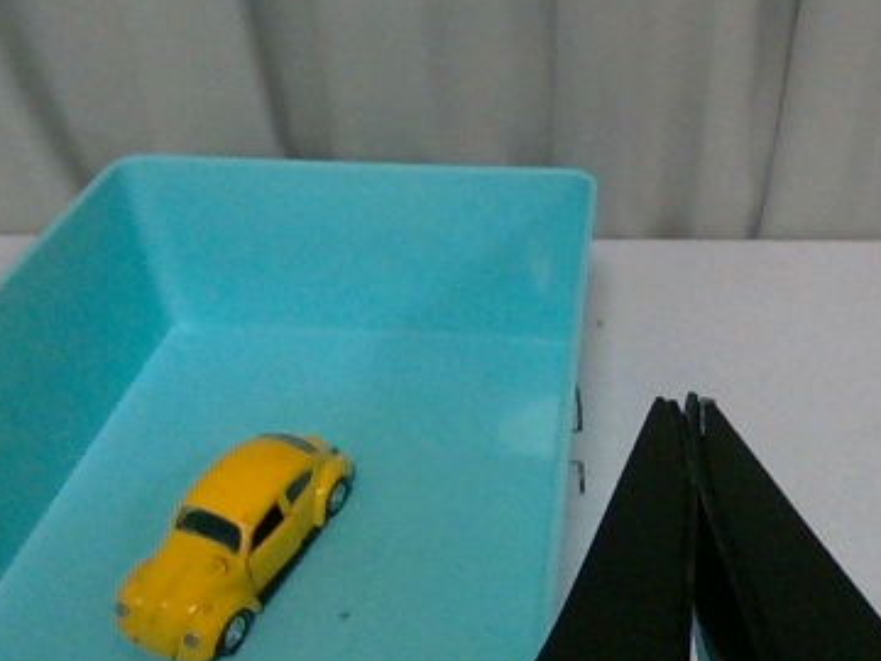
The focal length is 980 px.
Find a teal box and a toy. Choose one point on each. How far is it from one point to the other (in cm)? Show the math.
Teal box: at (248, 302), depth ≈ 51.9 cm
Toy: at (189, 603), depth ≈ 35.0 cm
Offset in the image plane ≈ 9.8 cm
Depth offset = 51.9 − 35.0 = 16.9 cm
Distance = √(offset in the image plane² + depth offset²) = √(9.8² + 16.9²) = 19.5 cm
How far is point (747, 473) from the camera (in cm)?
8.6
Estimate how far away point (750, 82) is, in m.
0.55
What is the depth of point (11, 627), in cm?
37.0
